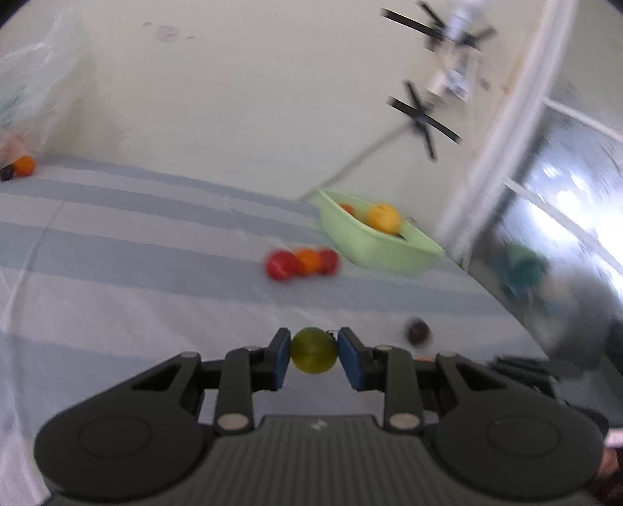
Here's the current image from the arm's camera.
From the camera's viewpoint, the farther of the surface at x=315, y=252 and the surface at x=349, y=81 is the surface at x=349, y=81.
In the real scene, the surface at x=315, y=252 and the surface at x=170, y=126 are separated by 31.2 cm, point to point.
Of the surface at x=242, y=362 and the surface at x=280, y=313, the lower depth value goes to the surface at x=242, y=362.
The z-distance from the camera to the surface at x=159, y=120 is 35.3 cm.
